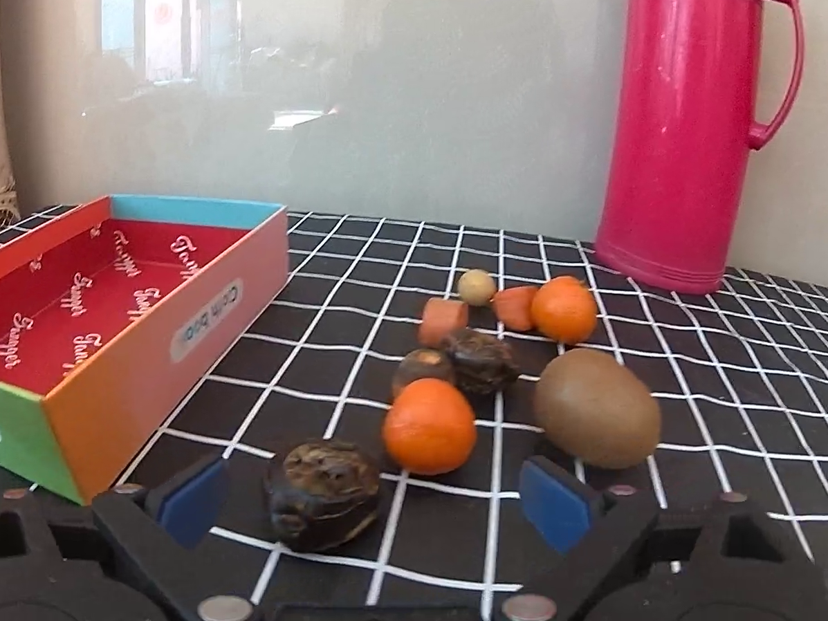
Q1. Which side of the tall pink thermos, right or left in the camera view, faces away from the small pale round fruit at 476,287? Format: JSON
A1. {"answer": "right"}

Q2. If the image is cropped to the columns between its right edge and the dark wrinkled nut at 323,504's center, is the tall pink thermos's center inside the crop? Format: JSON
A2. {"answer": "yes"}

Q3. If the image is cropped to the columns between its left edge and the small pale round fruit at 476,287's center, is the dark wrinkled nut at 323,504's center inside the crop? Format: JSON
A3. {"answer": "yes"}

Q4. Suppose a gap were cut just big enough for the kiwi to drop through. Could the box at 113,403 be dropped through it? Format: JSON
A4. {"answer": "no"}

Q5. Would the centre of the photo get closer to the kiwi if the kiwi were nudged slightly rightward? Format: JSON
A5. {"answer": "no"}

